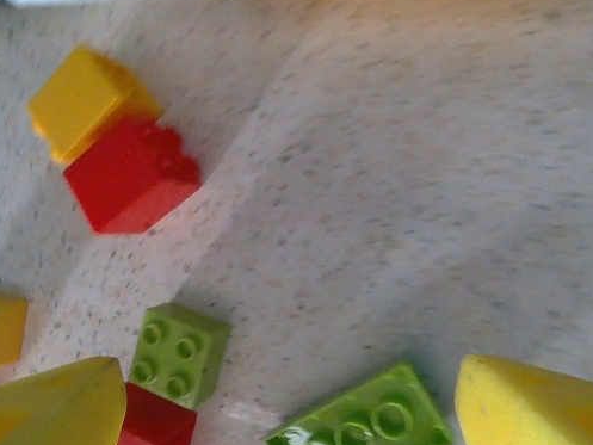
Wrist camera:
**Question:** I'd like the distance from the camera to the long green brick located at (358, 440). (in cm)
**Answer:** 17.4 cm.

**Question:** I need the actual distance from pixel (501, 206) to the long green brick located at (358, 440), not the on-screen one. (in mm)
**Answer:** 100 mm.

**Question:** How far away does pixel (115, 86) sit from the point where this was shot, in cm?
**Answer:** 18.3 cm.

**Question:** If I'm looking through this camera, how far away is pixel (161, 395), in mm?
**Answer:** 187 mm.

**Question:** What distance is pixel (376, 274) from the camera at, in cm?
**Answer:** 18.3 cm.

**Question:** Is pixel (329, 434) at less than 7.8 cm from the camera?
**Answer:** No.

